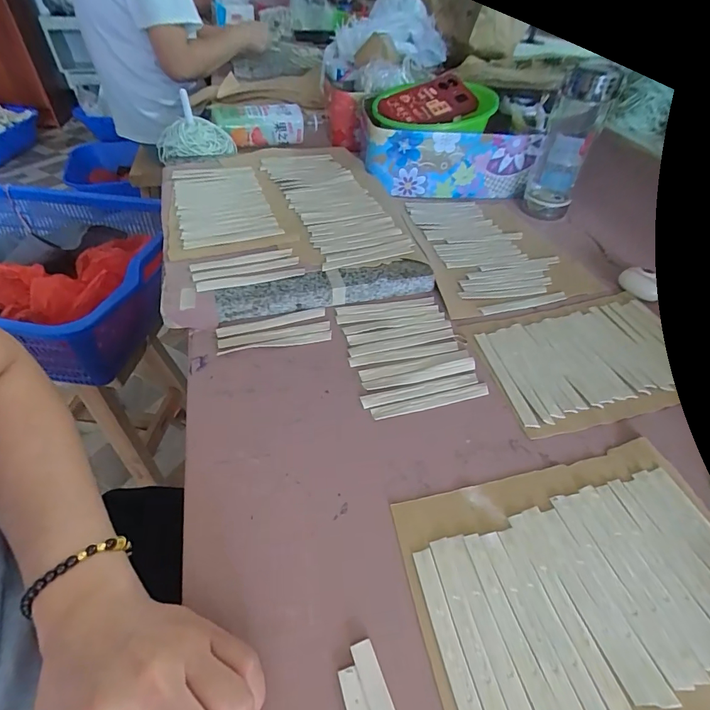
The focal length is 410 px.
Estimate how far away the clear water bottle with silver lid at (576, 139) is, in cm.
58.4
